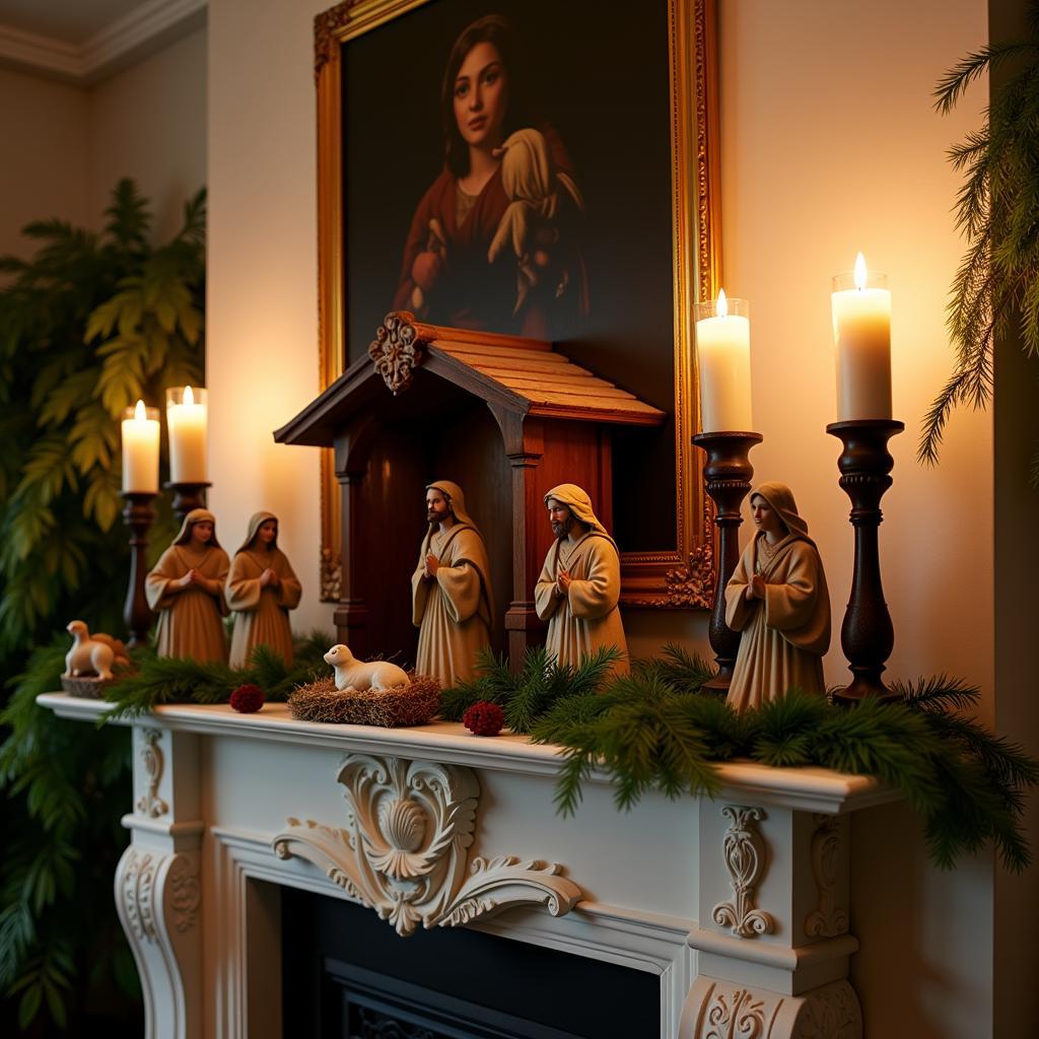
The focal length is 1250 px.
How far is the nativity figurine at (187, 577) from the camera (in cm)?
247.7
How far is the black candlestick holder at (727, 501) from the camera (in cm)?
174.3
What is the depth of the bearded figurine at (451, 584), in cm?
205.1
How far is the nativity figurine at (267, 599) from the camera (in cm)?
242.0
